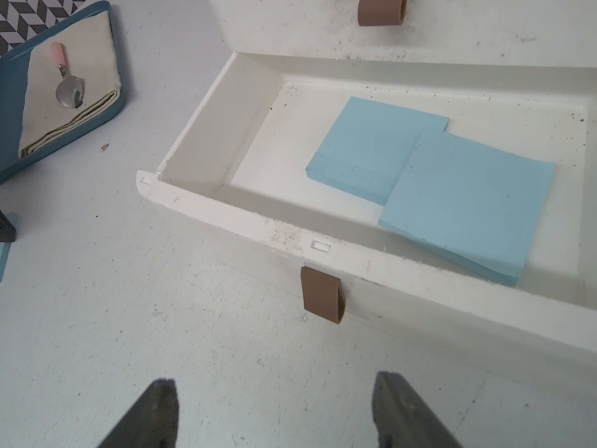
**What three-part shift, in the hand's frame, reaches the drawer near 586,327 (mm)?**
110mm right; 1mm up; 20mm forward

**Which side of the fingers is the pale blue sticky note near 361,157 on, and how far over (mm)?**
75mm right

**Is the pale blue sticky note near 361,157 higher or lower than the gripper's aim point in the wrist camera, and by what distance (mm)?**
3mm up

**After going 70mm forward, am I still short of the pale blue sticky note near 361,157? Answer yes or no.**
Yes

